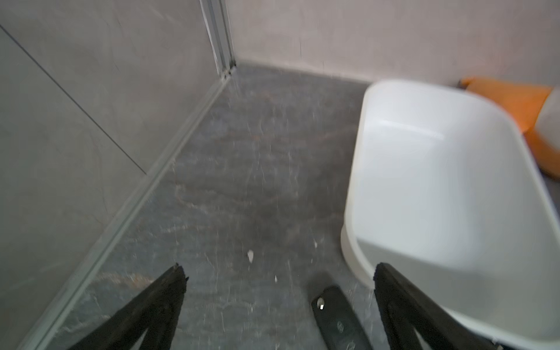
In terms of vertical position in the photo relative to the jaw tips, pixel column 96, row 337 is further down.
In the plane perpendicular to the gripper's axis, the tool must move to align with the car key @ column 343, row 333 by 5 centimeters to the right and 10 centimeters down.
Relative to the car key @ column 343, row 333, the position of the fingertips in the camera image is higher.
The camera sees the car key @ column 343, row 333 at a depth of 16 centimeters.
